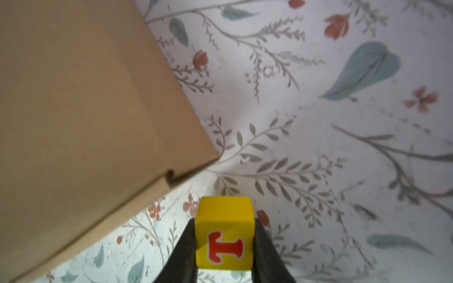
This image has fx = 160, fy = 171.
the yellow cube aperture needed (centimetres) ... 2.9
